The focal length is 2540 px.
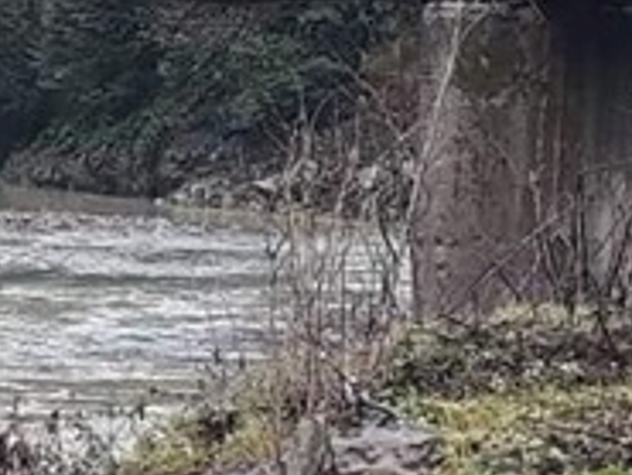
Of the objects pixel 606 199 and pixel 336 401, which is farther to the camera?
pixel 606 199

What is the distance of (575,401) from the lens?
31.3ft

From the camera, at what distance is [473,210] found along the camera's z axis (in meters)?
16.4

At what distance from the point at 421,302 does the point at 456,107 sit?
2282mm

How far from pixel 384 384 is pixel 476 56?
6.81 meters

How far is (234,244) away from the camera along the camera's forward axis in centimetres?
3081

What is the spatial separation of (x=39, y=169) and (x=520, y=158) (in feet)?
86.5

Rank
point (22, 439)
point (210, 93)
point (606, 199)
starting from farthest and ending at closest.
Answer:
1. point (210, 93)
2. point (606, 199)
3. point (22, 439)

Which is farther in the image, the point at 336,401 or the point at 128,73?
the point at 128,73

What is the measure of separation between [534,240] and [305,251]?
2.74 m

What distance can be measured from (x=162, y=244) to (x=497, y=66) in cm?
1397

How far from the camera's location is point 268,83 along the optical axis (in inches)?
1498

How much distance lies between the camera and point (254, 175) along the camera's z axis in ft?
123

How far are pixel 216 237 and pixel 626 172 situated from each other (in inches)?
599

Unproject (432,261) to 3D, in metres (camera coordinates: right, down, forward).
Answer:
(0.73, 0.15, 16.16)

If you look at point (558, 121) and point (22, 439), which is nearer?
point (22, 439)

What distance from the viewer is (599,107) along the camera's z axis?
17.1 m

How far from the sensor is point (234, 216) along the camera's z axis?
116ft

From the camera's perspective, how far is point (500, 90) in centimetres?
1674

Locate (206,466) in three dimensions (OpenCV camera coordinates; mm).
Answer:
(-413, 861, 9614)

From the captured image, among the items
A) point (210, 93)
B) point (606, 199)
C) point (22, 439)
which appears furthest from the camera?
point (210, 93)

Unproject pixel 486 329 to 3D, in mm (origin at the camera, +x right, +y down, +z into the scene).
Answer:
(720, 389, 10903)

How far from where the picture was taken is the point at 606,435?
8963 millimetres
